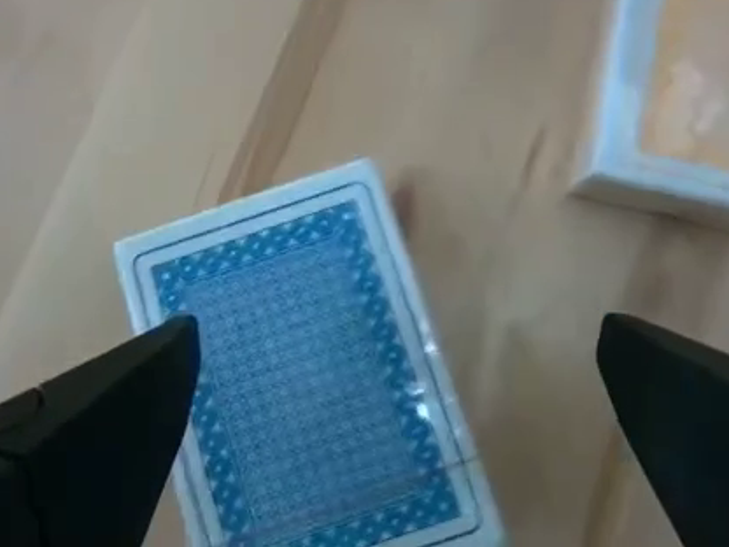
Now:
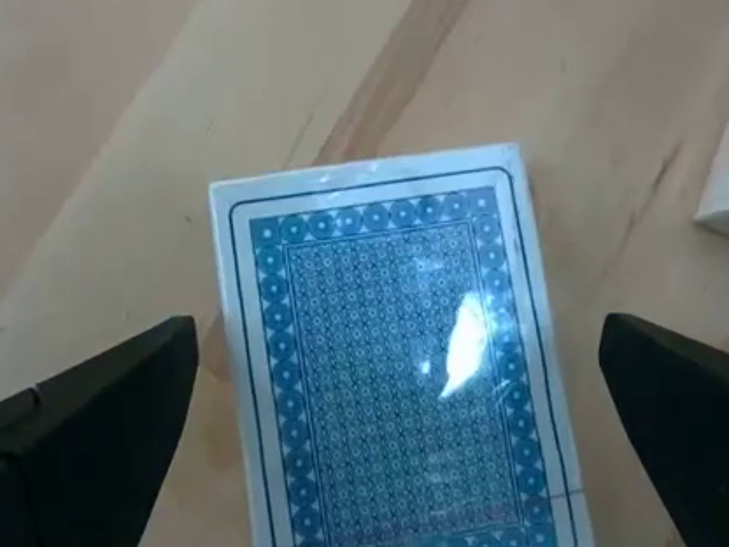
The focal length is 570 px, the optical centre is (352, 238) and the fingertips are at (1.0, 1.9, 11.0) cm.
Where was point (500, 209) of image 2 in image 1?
[363, 218]
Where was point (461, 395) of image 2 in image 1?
[352, 387]
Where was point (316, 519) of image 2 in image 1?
[241, 515]
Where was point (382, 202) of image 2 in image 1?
[260, 231]
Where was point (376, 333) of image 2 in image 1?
[270, 344]
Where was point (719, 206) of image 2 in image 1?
[578, 177]
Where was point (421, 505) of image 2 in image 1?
[331, 491]
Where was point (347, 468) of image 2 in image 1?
[262, 467]
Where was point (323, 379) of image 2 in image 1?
[230, 392]
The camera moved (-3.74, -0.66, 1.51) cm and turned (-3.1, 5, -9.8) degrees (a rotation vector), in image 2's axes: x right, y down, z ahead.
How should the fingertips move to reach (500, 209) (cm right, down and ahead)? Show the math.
Same point in image 1: (363, 218)
Lens distortion: small
Without the rotation = (363, 218) rotated by (3.1, -5, 9.8) degrees = (319, 185)
Disparity in x = 319 − 500 = -181 px
Pixels from centre = 319 − 352 = -33 px
Depth = (focal length × move right − pixels from centre × move ahead) ÷ disparity = (570 × (-3.74) − (-33) × 1.51) ÷ (-181) = (-2131.8 − (-49.83)) ÷ (-181) = -2081.97 ÷ (-181) = 11.5 cm
Right of the camera = (x − centre x) × depth ÷ focal length = (500 − 352) × 11.5 ÷ 570 = 3.0 cm
Down from the camera = (y − centre y) × depth ÷ focal length = (209 − 238) × 11.5 ÷ 570 = -0.6 cm
From the fingertips = (right, down, depth) − fingertips = (3.0, -0.6, 11.5) − (1.0, 1.9, 11.0) = (2.0, -2.5, 0.5) cm
Would the fingertips close on that exact spot? no
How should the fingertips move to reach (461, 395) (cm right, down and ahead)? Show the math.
Same point in image 1: (352, 387)
Lens distortion: small
Without the rotation = (352, 387) rotated by (3.1, -5, 9.8) degrees = (280, 349)
Disparity in x = 280 − 461 = -181 px
Pixels from centre = 280 − 352 = -72 px
Depth = (focal length × move right − pixels from centre × move ahead) ÷ disparity = (570 × (-3.74) − (-72) × 1.51) ÷ (-181) = (-2131.8 − (-108.72)) ÷ (-181) = -2023.08 ÷ (-181) = 11.2 cm
Right of the camera = (x − centre x) × depth ÷ focal length = (461 − 352) × 11.2 ÷ 570 = 2.1 cm
Down from the camera = (y − centre y) × depth ÷ focal length = (395 − 238) × 11.2 ÷ 570 = 3.1 cm
From the fingertips = (right, down, depth) − fingertips = (2.1, 3.1, 11.2) − (1.0, 1.9, 11.0) = (1.1, 1.2, 0.2) cm
Would the fingertips close on that exact spot? maybe
